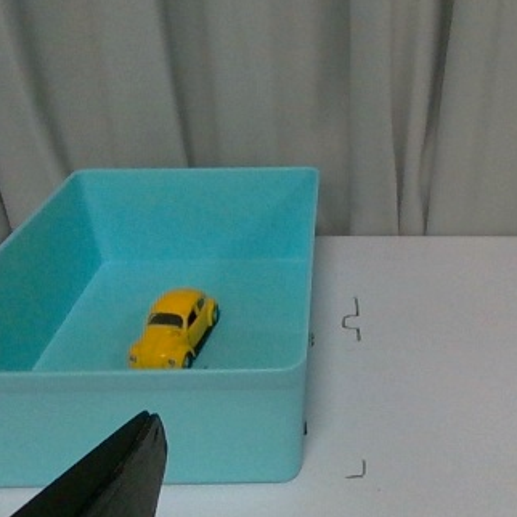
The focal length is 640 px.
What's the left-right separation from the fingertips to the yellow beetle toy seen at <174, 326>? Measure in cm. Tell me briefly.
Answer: Should be 14.3 centimeters to the left.
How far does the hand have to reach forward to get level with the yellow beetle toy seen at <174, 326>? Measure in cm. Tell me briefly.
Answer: I'd say 31.8 centimeters.
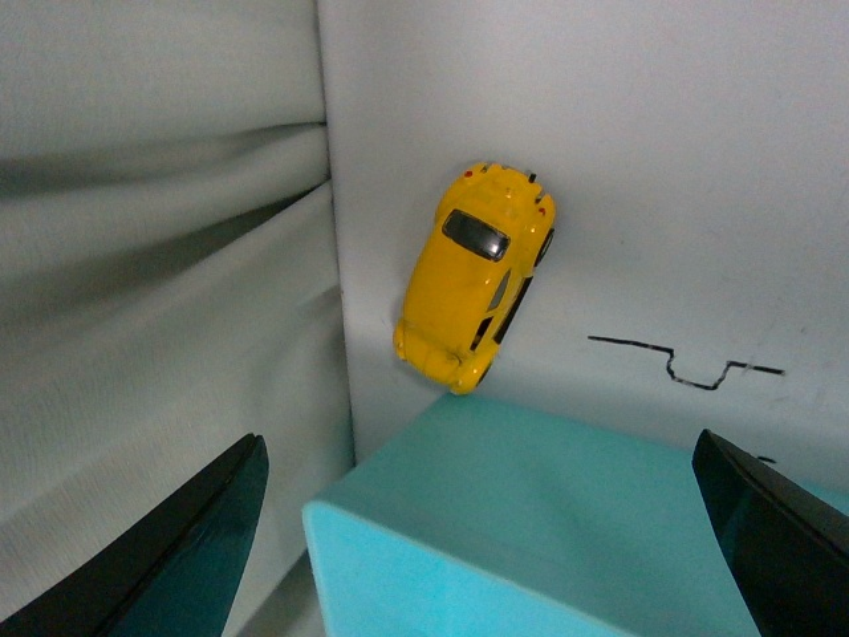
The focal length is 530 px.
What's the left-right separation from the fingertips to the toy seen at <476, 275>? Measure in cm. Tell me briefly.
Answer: Should be 1.2 centimeters to the right.
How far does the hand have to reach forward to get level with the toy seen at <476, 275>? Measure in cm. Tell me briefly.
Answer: I'd say 10.9 centimeters.
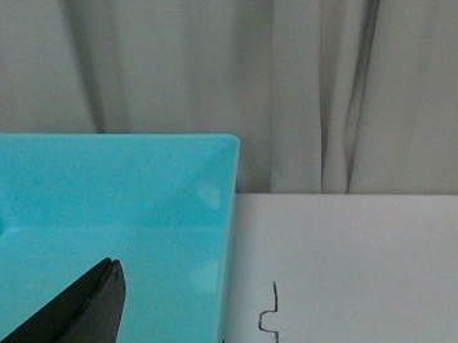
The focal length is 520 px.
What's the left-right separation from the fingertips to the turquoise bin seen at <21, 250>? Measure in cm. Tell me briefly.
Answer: Should be 24.4 centimeters to the left.
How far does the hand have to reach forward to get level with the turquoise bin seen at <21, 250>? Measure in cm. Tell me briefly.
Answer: I'd say 28.7 centimeters.
